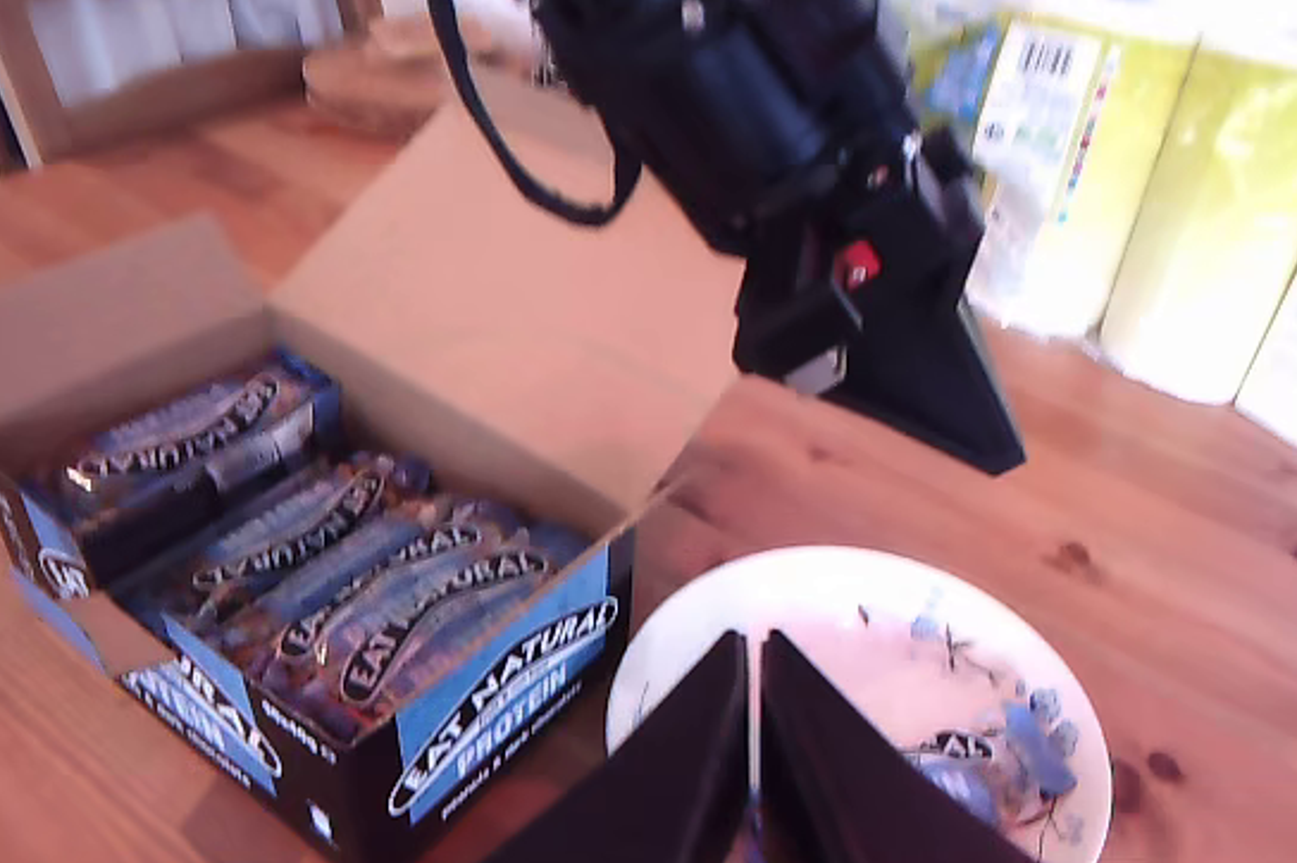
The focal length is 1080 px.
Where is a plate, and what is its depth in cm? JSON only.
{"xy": [919, 647], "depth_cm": 48.3}
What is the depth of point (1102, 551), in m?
0.565
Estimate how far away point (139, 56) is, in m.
0.862
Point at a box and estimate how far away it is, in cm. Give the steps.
Location: (547, 358)
Edge pixels: (172, 224), (608, 661)
Span in pixels = √((608 − 172)² + (661 − 224)²) = 617 px
Real span ≈ 27.9 cm
Distance = focal length × real span ÷ span in pixels = 1080 × 27.9 ÷ 617 = 48.8 cm
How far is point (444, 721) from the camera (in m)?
0.367
